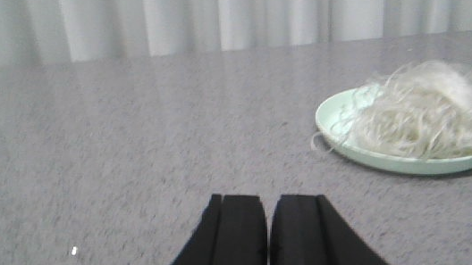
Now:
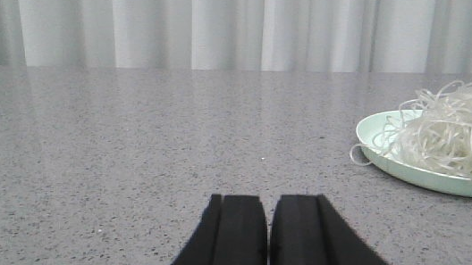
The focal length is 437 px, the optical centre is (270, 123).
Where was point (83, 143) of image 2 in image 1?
[47, 155]
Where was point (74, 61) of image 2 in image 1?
[27, 57]
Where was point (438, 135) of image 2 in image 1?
[390, 120]
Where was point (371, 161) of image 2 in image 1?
[331, 148]
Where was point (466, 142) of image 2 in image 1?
[415, 126]
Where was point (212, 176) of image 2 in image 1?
[180, 178]
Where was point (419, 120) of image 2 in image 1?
[372, 108]
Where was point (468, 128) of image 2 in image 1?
[417, 112]
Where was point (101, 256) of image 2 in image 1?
out of view
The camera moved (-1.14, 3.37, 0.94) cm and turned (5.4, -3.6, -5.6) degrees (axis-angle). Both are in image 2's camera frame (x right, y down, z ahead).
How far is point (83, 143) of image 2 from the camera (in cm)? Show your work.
In image 1: (47, 155)
Lens distortion: small
Without the rotation = (47, 155) rotated by (-5.4, 3.6, 5.6) degrees = (75, 175)
Parallax in y = 175 - 143 = 32 px
Pixels from centre = 175 - 123 = 52 px
Depth = (focal length * move down - pixels from centre * move ahead) / parallax = (437 * 3.37 - 52 * 0.94) / 32 = (1472.69 - 48.88) / 32 = 1423.81 / 32 = 44.5 cm
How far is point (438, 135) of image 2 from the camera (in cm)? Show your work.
In image 1: (390, 120)
Lens distortion: small
Without the rotation = (390, 120) rotated by (-5.4, 3.6, 5.6) degrees = (418, 175)
Parallax in y = 175 - 135 = 40 px
Pixels from centre = 175 - 123 = 52 px
Depth = (focal length * move down - pixels from centre * move ahead) / parallax = (437 * 3.37 - 52 * 0.94) / 40 = (1472.69 - 48.88) / 40 = 1423.81 / 40 = 35.6 cm
